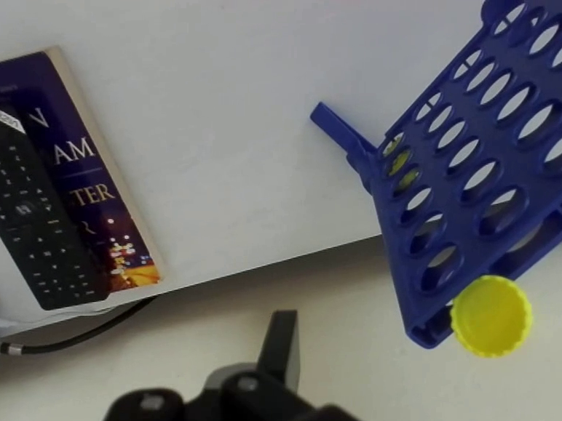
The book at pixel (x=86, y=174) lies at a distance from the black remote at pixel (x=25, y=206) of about 5 cm.
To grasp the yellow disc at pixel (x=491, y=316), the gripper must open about 3 cm.
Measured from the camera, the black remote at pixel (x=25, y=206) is 38 cm away.
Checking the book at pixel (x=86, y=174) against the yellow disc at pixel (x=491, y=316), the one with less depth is the yellow disc.
